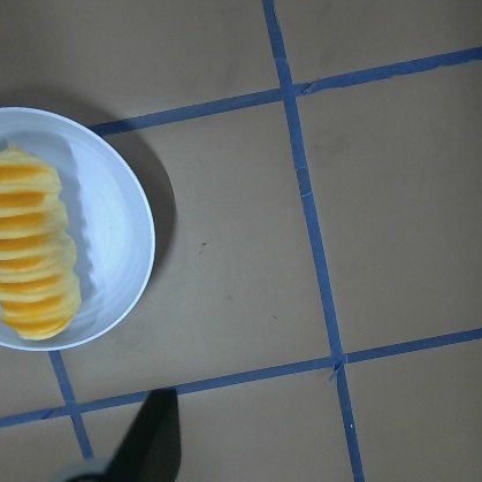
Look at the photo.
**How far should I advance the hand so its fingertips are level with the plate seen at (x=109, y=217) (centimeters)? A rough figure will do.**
29 centimeters

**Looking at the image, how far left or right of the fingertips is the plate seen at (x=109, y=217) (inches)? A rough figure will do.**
Left 7 inches

